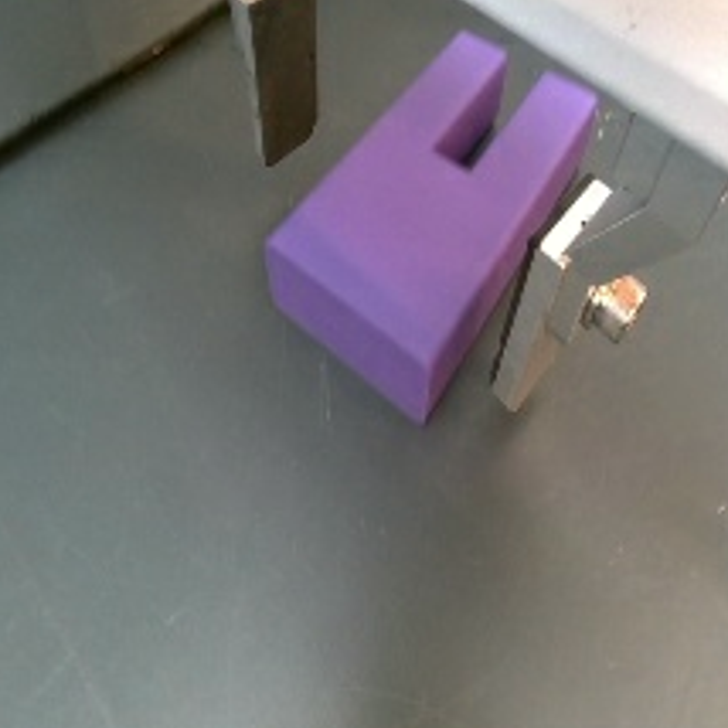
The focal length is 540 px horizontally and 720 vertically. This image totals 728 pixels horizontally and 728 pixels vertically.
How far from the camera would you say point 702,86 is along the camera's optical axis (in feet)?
0.20

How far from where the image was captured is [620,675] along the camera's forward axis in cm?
11.1

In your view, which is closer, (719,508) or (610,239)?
(610,239)

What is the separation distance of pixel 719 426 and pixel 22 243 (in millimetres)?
208

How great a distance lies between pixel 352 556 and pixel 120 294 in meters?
0.09

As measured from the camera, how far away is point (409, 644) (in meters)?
0.11

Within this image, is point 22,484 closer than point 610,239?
No

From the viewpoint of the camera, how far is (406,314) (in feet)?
0.42

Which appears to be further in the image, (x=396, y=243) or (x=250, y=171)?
(x=250, y=171)

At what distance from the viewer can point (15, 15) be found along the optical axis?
0.18m

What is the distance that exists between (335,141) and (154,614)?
0.431 feet

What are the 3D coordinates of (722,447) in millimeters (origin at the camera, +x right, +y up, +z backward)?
(90, -16, -135)

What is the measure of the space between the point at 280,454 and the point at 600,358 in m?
0.09

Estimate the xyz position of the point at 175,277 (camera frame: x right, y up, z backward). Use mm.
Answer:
(-58, 20, -161)

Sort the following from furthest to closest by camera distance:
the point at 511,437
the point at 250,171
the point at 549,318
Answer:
1. the point at 250,171
2. the point at 511,437
3. the point at 549,318

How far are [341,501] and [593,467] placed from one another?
62mm

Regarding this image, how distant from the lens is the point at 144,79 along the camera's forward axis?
0.689 ft

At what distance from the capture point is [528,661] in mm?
112

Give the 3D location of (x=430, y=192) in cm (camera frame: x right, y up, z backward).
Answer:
(1.8, 3.6, -14.8)

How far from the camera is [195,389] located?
143 millimetres

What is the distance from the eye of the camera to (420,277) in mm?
134

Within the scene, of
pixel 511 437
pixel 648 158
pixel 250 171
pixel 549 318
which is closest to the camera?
pixel 648 158

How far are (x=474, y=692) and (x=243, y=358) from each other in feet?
0.28
